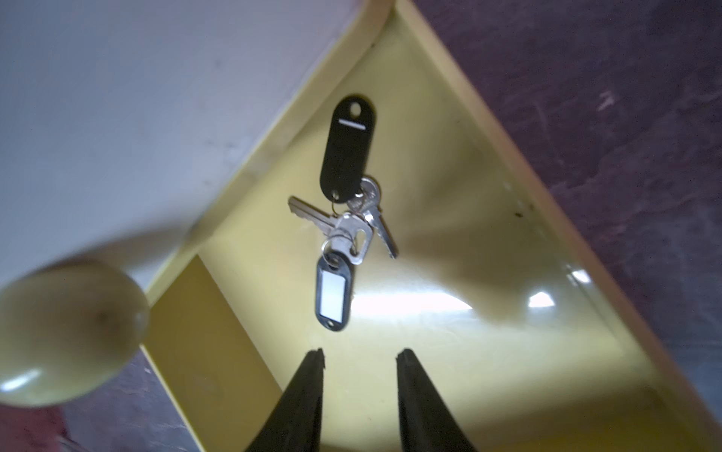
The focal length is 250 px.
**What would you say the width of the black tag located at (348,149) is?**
Somewhere near 2.3 cm.

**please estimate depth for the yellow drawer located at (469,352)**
12.9 cm or so.

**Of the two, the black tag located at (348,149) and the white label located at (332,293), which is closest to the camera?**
The black tag sits closer.

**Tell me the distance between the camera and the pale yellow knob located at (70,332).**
About 5.3 cm from the camera.

